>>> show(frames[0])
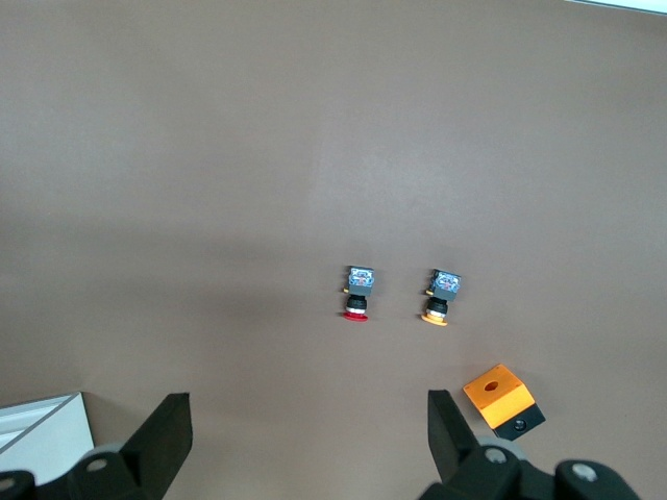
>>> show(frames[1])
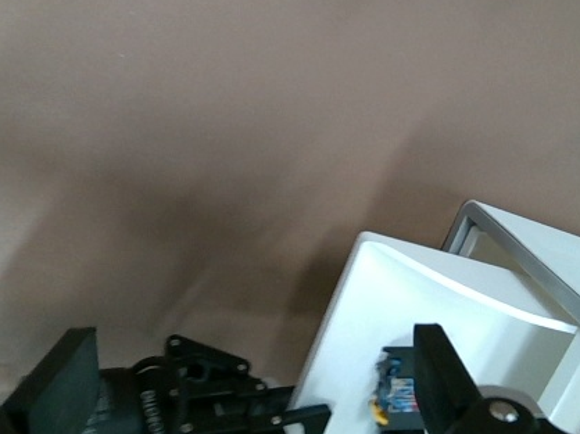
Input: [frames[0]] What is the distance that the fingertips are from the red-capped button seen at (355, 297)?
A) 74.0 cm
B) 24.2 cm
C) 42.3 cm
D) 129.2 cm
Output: C
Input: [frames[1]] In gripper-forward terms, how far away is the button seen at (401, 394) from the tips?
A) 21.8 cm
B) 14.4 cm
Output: B
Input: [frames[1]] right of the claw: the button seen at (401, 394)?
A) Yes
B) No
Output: A
